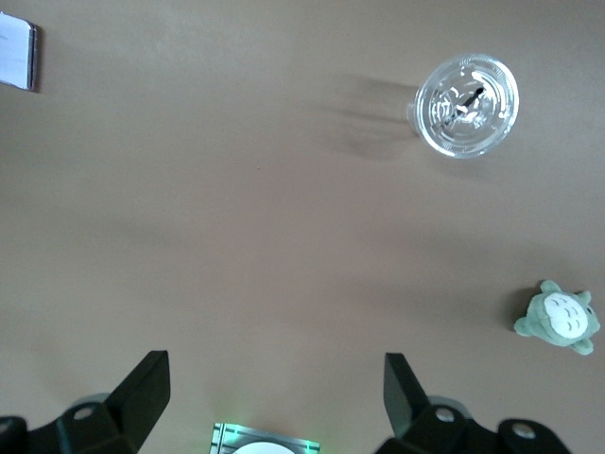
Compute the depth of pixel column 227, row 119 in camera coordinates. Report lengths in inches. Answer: 20.0 inches.
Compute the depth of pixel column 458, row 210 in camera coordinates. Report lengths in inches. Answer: 20.8 inches.
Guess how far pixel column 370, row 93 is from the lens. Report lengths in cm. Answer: 49.0 centimeters.
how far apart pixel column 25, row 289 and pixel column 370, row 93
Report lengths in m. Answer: 0.630 meters.
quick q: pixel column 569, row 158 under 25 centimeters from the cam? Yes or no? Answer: No.
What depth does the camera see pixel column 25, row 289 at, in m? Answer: 0.603 meters.
